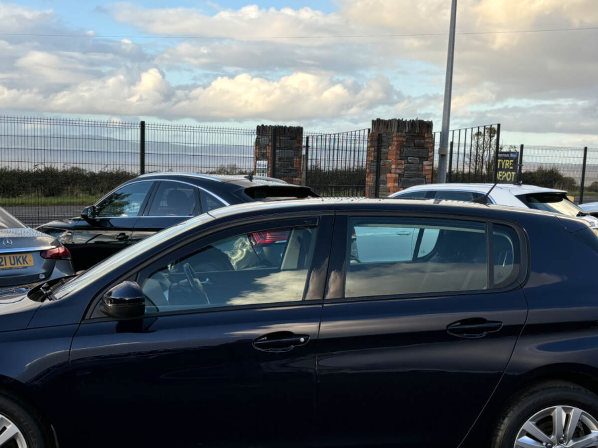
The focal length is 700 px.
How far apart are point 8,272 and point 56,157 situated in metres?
8.75

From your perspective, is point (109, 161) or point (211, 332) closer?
point (211, 332)

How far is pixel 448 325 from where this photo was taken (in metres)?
3.41

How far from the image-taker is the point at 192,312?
3.35 m

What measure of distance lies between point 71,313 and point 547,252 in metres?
2.41

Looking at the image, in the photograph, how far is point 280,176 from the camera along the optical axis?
1815 centimetres

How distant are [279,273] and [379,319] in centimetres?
54

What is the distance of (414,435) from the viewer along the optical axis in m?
3.42

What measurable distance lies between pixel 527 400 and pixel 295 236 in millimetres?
1389

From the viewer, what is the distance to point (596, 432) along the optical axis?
3.48 metres

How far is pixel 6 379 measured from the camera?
126 inches

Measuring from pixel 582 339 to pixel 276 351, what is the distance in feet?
4.94

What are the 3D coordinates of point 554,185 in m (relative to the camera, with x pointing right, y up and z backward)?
(9.41, 1.39, -26.58)

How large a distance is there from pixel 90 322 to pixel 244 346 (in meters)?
0.75

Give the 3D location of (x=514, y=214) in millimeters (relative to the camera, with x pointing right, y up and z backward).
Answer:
(1132, 49, -3763)

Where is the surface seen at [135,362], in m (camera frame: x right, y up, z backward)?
(-0.77, -0.65, -3.25)

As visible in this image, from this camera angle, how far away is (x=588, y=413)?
3.48 m

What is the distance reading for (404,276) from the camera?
353 cm

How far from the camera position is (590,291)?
3591 millimetres
